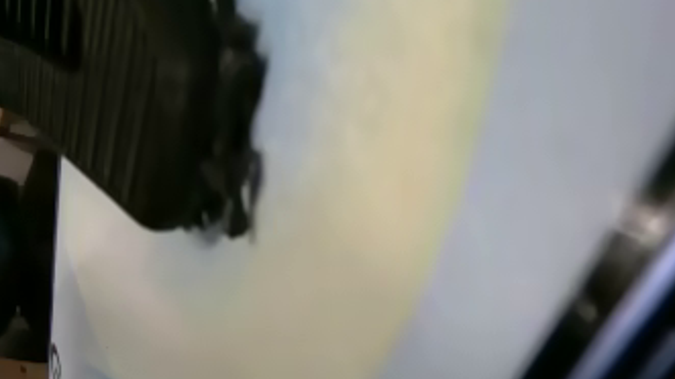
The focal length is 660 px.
Judging by eye, the phone at <412, 100> is 4.5 cm from the camera.
The camera sees the spot at <90, 312> at a depth of 9.0 cm.
Looking at the spot at <64, 312> and the spot at <174, 339>, the camera sits closer to the spot at <174, 339>.
The spot at <200, 310> appears at a camera distance of 6.8 cm.
The camera is separated from the spot at <160, 178> by 5.9 cm.
From the viewpoint of this photo, the spot at <535, 170> is 3.9 cm away.
